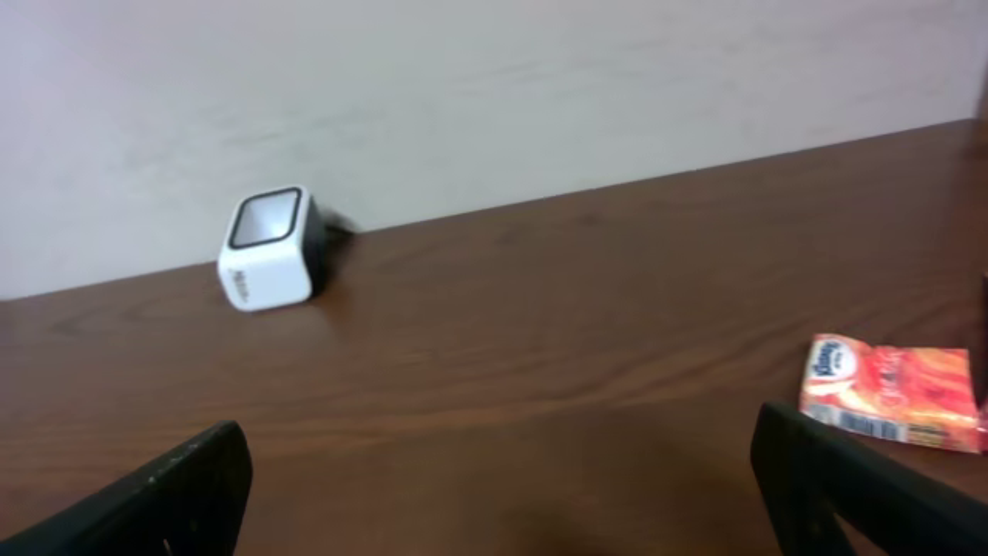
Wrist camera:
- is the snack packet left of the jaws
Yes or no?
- no
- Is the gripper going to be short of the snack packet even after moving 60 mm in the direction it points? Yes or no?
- yes
